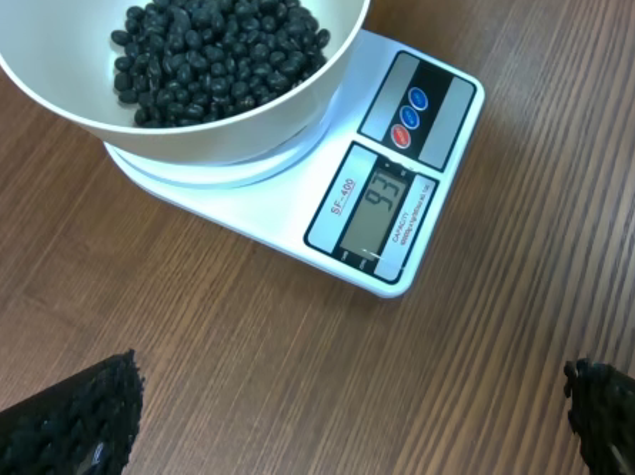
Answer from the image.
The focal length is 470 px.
(1) What is the vertical displacement of the white bowl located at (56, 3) from the gripper axis in the tool frame?
Solution: Move 2.7 inches up.
(2) Side of the display located at (385, 190) with respect to the end effector: left or right?
Solution: I'm going with right.
(3) Which direction, left or right, aligns the end effector with the white bowl?
Solution: From what I can see, left.
(4) Are my fingertips within 2.7 inches of the scale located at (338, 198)?
Solution: No.
